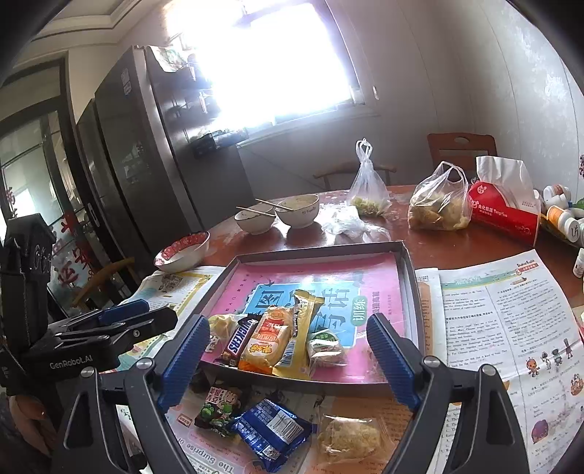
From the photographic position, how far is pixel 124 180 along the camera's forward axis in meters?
0.95

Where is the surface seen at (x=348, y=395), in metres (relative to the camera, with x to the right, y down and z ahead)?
(0.058, 0.138, 0.184)

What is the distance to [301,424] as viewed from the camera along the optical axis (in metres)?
0.16

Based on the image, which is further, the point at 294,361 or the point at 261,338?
the point at 261,338

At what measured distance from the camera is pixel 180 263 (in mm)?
495

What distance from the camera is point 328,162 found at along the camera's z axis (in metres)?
1.27

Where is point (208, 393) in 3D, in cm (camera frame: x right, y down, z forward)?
(-9.1, 15.6, 20.6)

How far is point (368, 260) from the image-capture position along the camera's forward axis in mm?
342

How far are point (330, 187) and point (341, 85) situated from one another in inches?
26.33

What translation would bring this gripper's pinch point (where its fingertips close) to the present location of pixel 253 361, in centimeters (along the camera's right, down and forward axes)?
(-4.0, 7.9, 9.3)

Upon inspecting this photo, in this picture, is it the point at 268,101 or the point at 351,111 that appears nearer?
the point at 351,111

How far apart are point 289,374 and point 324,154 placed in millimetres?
1295

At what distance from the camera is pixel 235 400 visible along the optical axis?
0.645ft

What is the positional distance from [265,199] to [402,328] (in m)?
1.40

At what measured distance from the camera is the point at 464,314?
213mm

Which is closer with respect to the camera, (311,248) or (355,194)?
(311,248)

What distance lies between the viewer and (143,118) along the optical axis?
708 millimetres

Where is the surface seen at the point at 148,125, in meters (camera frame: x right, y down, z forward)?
(-0.625, -0.576, 0.722)

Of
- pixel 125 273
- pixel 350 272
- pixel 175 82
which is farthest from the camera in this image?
pixel 125 273

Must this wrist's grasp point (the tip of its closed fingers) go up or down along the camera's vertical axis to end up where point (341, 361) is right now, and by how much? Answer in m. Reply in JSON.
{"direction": "down", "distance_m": 0.069}

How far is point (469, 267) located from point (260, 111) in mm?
1449

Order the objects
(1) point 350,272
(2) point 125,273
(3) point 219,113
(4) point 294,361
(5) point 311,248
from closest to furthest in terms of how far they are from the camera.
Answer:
1. (4) point 294,361
2. (1) point 350,272
3. (5) point 311,248
4. (3) point 219,113
5. (2) point 125,273

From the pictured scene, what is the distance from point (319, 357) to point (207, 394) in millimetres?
152

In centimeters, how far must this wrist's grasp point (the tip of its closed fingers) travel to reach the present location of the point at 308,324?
11.5

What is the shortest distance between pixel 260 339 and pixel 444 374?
0.21 metres

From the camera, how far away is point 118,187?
988 millimetres

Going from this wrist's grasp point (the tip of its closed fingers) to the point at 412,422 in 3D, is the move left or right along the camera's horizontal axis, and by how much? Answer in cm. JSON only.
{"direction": "right", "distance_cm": 3.6}
